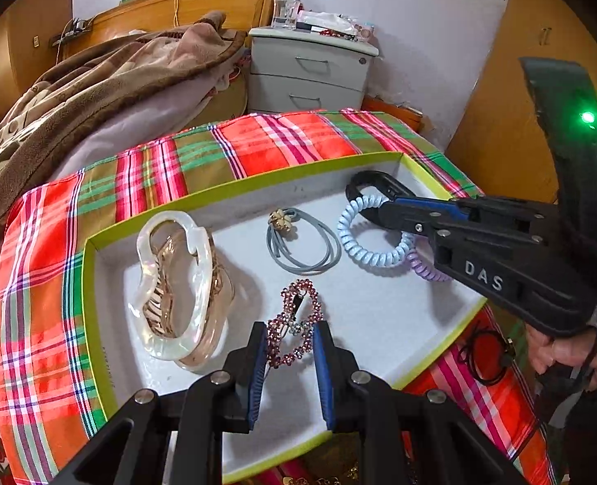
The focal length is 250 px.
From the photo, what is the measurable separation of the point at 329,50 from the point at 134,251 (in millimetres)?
800

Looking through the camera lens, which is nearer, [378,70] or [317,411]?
[317,411]

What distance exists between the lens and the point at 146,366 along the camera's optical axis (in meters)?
0.110

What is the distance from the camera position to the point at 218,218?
0.171 meters

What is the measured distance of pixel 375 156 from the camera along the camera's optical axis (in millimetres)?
217

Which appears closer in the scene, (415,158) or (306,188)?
(306,188)

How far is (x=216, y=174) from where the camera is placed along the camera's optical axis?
207mm

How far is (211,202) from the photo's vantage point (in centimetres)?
16.2

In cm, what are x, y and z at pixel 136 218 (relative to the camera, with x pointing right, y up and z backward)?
(-10.1, 1.7, -13.4)

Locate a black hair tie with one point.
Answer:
[486,357]

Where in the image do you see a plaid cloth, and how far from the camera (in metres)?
[260, 146], 0.235 metres

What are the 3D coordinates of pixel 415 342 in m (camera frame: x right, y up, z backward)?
(0.078, -0.064, -0.144)

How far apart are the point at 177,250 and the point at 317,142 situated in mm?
189

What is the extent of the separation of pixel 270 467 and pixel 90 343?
102 millimetres

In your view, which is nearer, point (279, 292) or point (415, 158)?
point (279, 292)

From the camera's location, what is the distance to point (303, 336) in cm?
13.2

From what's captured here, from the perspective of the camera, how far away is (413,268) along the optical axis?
17.9cm

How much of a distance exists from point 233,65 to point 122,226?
0.815 m

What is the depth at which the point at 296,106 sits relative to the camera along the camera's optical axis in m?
0.789

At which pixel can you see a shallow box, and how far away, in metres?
(91,294), 0.107 metres
